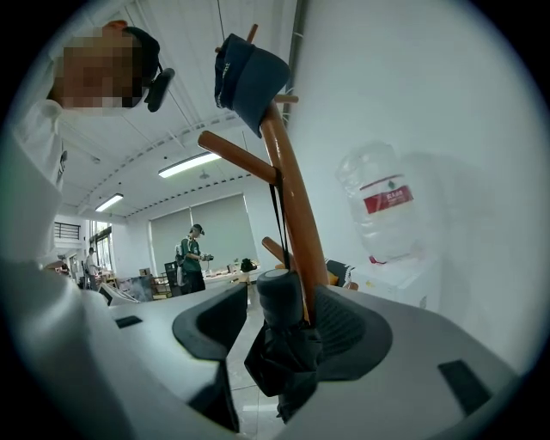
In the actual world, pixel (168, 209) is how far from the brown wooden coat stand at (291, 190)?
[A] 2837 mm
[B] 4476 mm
[B]
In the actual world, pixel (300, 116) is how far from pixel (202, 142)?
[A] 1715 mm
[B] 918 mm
[A]
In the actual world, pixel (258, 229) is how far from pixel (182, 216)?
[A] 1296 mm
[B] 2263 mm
[B]
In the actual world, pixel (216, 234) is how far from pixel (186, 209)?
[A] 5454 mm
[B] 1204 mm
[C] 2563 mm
[B]
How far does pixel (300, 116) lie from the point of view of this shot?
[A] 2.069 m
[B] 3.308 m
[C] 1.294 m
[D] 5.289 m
[C]
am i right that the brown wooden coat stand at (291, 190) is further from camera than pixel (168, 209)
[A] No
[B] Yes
[A]
